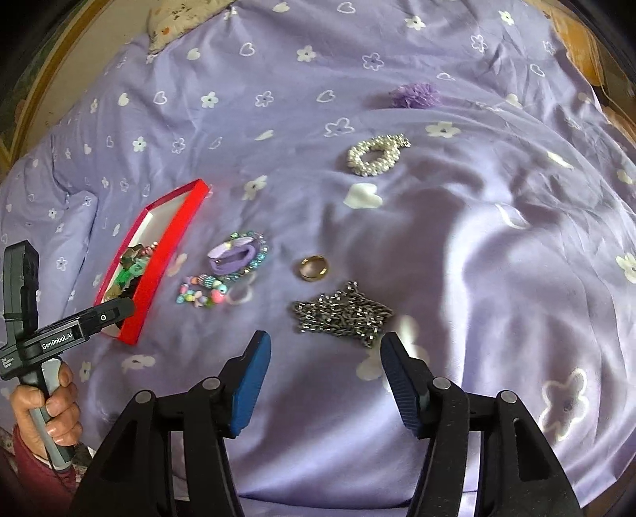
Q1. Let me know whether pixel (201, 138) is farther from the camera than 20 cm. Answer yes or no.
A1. Yes

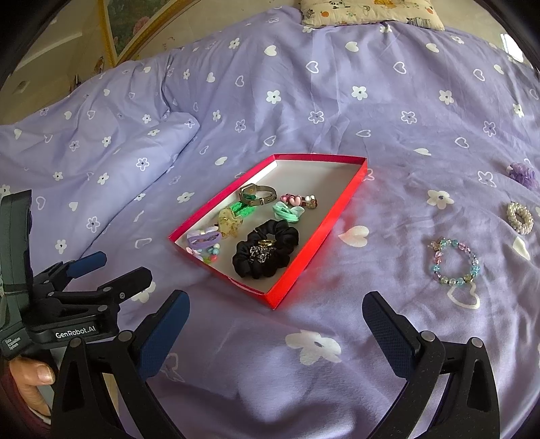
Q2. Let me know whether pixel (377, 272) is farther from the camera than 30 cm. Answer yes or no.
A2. No

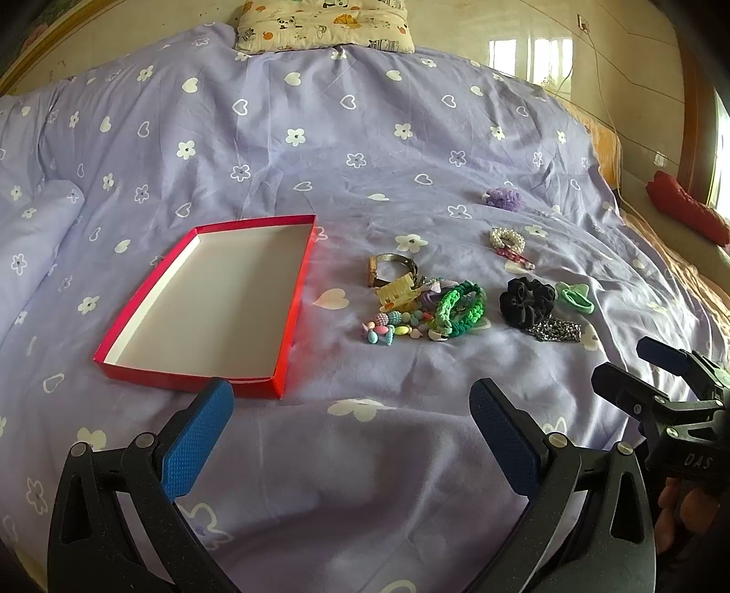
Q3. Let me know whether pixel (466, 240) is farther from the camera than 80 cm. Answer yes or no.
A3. No

